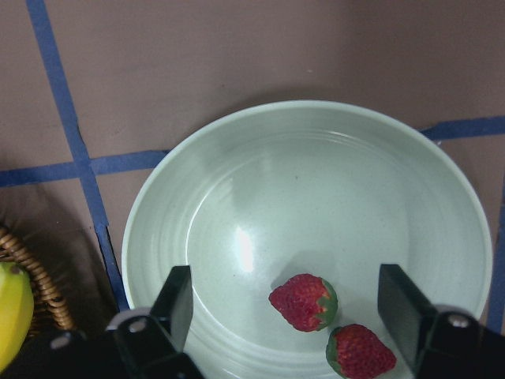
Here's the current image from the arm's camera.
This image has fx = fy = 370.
The distance between the lens and the strawberry at (305, 300) is 20.1 centimeters.
The distance between the lens and the plate at (328, 189) is 20.3 centimeters.
The real width of the strawberry at (305, 300) is roughly 3.2 centimeters.
